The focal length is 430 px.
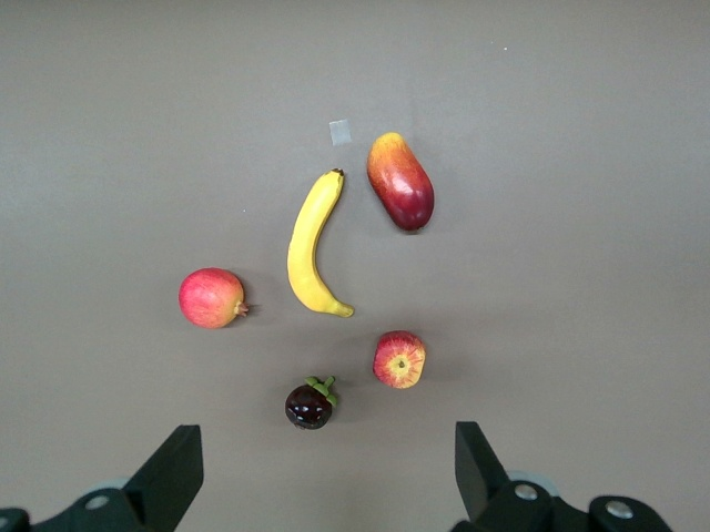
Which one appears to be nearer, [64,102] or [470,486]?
[470,486]

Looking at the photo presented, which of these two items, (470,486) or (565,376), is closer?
(470,486)

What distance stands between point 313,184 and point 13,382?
52.2 cm

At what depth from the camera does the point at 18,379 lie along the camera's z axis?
61.6 cm

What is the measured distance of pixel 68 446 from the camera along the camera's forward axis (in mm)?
627

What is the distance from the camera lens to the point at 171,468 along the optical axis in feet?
0.41

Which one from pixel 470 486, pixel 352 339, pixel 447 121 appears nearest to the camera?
pixel 470 486

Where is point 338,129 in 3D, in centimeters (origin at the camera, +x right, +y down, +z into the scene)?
(-2.5, -18.1, 54.9)

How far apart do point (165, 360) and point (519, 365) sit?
48.8 centimetres

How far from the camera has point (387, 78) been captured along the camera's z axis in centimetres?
53.7

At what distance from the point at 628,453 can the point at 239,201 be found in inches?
24.77

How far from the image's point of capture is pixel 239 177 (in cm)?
56.3

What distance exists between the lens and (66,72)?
0.55m

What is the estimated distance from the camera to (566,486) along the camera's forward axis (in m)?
0.59

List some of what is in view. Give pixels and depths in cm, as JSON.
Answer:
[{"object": "banana", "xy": [313, 247], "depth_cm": 54.6}]

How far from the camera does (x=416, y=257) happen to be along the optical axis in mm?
565

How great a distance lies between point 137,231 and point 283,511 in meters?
0.45

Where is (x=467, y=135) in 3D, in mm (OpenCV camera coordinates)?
(138, -171, 542)
